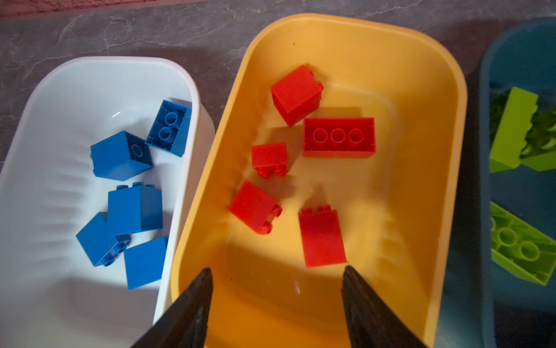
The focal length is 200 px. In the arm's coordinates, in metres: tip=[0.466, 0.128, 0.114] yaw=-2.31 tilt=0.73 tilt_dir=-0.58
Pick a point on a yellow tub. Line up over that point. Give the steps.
Yellow tub: at (391, 76)
Spot straight below the gripper: (286, 252)
Gap right in the image ≈ 0.099 m
Gap up in the image ≈ 0.145 m
Image right, in the arm's axes = (cos(yaw), sin(yaw)) = (cos(-2.31), sin(-2.31)) = (-0.674, -0.739)
Image up, in the arm's axes = (-sin(yaw), cos(yaw)) = (0.739, -0.674)
Move = gap right × image right + gap up × image up = 0.099 × (-0.674, -0.739) + 0.145 × (0.739, -0.674) = (0.040, -0.171) m
New position = tip + move = (0.466, 0.128) + (0.040, -0.171) = (0.506, -0.043) m
Length of the move = √(0.040² + (-0.171)²) = 0.176 m
Already lined up (within 0.02 m)? 0.176 ≥ 0.02, so no
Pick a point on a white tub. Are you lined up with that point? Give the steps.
White tub: at (68, 303)
Spot straight below the gripper: (286, 252)
Gap right in the image ≈ -0.220 m
Gap up in the image ≈ -0.049 m
Image right, in the arm's axes = (cos(yaw), sin(yaw)) = (cos(-2.31), sin(-2.31)) = (-0.674, -0.739)
Image up, in the arm's axes = (-sin(yaw), cos(yaw)) = (0.739, -0.674)
Move = gap right × image right + gap up × image up = -0.220 × (-0.674, -0.739) + (-0.049) × (0.739, -0.674) = (0.112, 0.196) m
New position = tip + move = (0.466, 0.128) + (0.112, 0.196) = (0.578, 0.324) m
Length of the move = √(0.112² + 0.196²) = 0.226 m
Lined up (within 0.02 m)? 0.226 ≥ 0.02, so no
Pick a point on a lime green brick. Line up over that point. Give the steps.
Lime green brick: at (504, 122)
Spot straight below the gripper: (286, 252)
Gap right in the image ≈ 0.179 m
Gap up in the image ≈ 0.097 m
Image right, in the arm's axes = (cos(yaw), sin(yaw)) = (cos(-2.31), sin(-2.31)) = (-0.674, -0.739)
Image up, in the arm's axes = (-sin(yaw), cos(yaw)) = (0.739, -0.674)
Move = gap right × image right + gap up × image up = 0.179 × (-0.674, -0.739) + 0.097 × (0.739, -0.674) = (-0.049, -0.198) m
New position = tip + move = (0.466, 0.128) + (-0.049, -0.198) = (0.417, -0.070) m
Length of the move = √((-0.049)² + (-0.198)²) = 0.204 m
Already lined up (within 0.02 m)? 0.204 ≥ 0.02, so no
